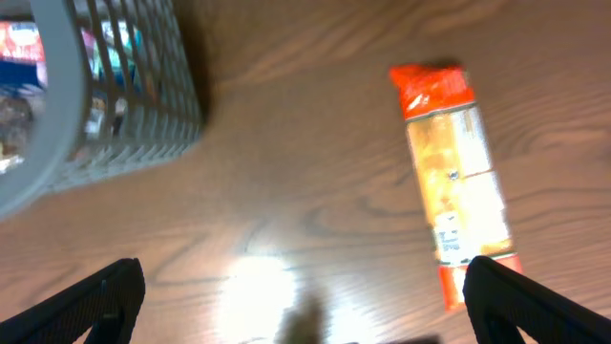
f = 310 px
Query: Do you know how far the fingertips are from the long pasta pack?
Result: ~32.5 cm.
